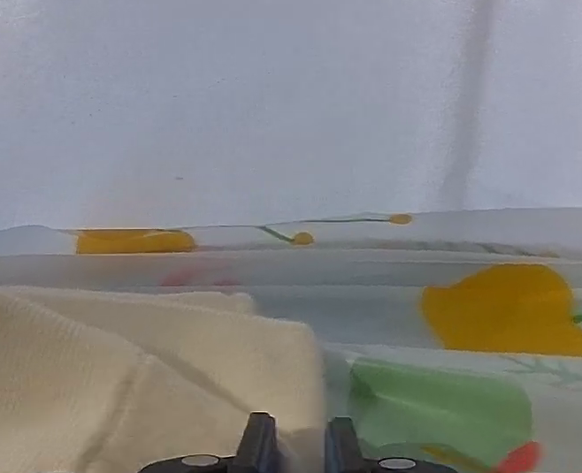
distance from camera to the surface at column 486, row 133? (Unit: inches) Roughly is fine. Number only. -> 11
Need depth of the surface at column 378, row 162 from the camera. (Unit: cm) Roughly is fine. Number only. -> 29
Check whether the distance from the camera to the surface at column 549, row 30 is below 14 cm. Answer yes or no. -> no
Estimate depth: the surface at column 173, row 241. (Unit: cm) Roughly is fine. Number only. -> 29
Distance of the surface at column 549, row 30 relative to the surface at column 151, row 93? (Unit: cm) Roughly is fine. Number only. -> 16
